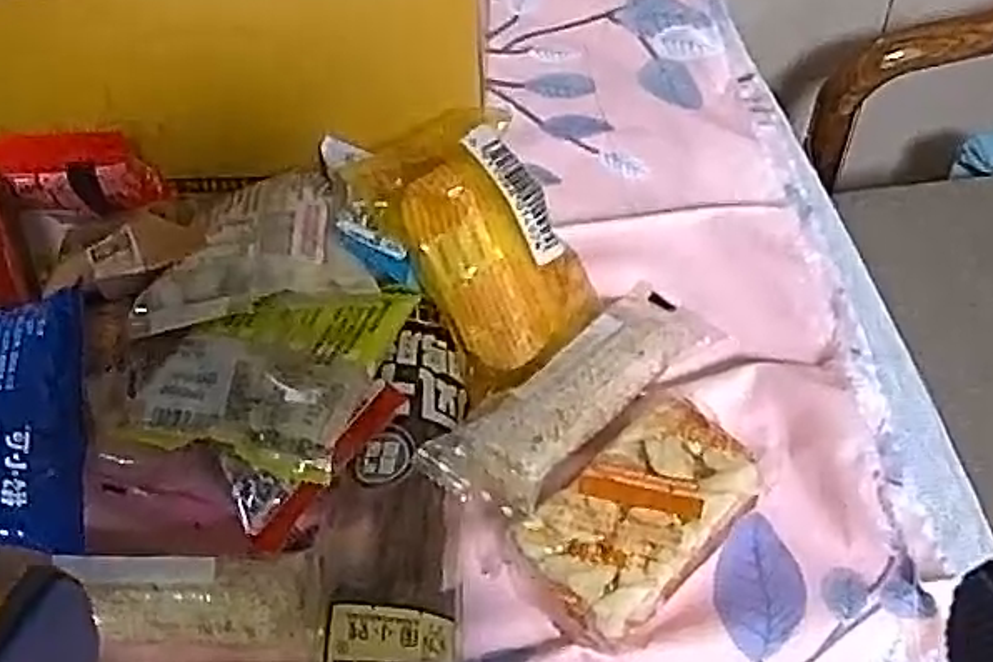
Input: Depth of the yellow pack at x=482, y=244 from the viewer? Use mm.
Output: 347 mm
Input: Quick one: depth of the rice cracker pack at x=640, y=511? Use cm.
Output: 31.7 cm
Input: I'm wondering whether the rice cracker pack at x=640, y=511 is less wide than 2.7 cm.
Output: no
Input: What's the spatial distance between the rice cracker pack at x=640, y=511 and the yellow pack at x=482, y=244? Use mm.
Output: 103 mm
